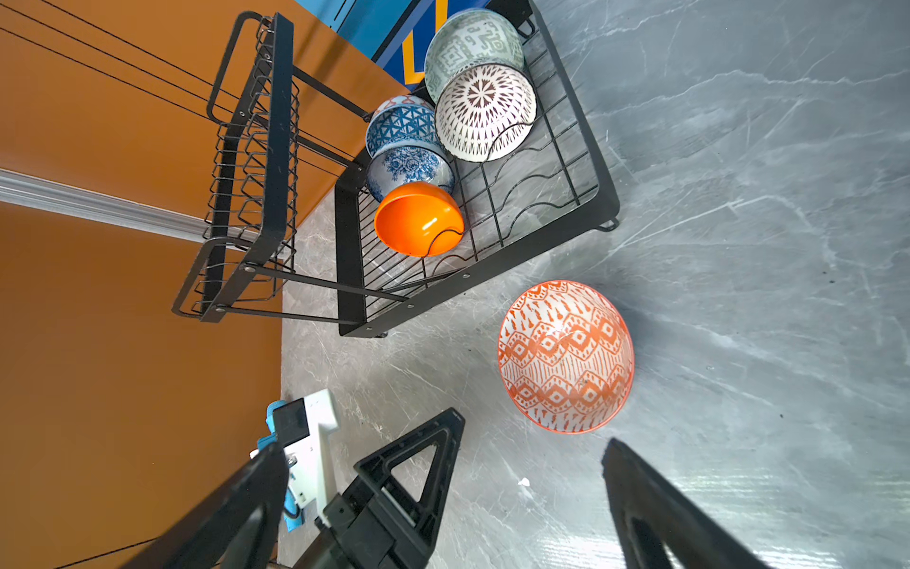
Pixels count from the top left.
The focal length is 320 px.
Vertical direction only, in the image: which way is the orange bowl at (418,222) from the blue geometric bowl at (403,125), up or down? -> down
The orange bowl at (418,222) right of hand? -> No.
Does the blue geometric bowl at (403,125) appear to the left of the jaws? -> Yes.
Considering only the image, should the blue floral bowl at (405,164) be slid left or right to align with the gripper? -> right
